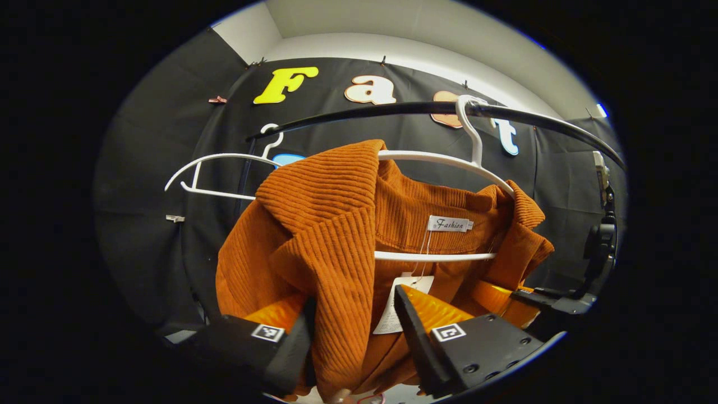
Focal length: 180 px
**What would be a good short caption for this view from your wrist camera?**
Gripper at a hanging corduroy jacket

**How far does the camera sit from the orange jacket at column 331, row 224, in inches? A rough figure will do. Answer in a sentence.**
The camera is 4 inches from the orange jacket at column 331, row 224.

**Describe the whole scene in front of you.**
Through a round fisheye view, I see an orange-brown corduroy-like garment on a white hanger, with an empty white hanger beside it on a curved-looking black rail. Behind them is a black cloth backdrop with colourful letters on it, below a pale wall and ceiling. My gripper's jaws, each with a black and white square marker, are at the bottom of the view.

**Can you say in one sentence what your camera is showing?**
A rust-orange ribbed jacket hangs on a white hanger from a dark rail, with my two gripper jaws reaching toward it.

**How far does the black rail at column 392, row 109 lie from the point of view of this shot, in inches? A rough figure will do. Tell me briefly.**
Around 7 inches.

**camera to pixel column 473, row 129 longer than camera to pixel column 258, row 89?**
No

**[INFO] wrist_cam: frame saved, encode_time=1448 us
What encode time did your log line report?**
1448 us

